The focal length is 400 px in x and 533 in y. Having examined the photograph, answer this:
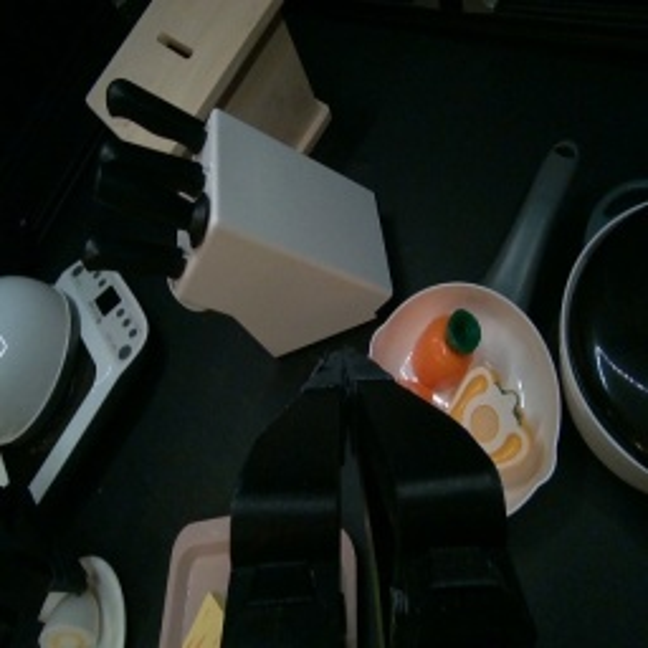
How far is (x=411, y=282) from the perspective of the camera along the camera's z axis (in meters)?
0.308

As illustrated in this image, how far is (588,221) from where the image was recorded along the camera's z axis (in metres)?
0.267

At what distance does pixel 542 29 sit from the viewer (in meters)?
0.326

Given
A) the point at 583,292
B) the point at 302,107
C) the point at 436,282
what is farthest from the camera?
the point at 302,107

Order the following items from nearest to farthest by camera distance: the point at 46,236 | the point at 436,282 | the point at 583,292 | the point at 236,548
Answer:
the point at 236,548 < the point at 583,292 < the point at 436,282 < the point at 46,236

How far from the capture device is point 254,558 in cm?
7.2

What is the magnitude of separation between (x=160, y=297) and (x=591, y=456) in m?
0.401

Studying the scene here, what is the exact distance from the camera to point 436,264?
0.304 metres

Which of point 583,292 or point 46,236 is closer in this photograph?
point 583,292

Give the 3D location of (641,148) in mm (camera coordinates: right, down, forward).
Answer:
(216, -90, 267)

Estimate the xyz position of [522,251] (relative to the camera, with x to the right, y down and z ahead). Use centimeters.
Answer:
(12.8, -3.5, 25.4)

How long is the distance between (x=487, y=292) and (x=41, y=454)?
0.449 metres

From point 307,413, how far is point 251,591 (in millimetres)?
36

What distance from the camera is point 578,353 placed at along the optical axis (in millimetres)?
213

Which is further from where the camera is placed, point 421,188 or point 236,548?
point 421,188

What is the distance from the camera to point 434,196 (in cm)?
32.4

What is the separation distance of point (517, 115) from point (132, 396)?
1.318 feet

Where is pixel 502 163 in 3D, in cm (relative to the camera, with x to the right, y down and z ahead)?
(13.9, -9.4, 30.7)

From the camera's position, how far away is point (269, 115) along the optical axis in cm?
35.2

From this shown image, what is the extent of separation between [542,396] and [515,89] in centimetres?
20.2

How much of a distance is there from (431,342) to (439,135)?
0.160m

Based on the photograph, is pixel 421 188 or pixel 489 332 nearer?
pixel 489 332

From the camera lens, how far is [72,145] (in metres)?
0.628
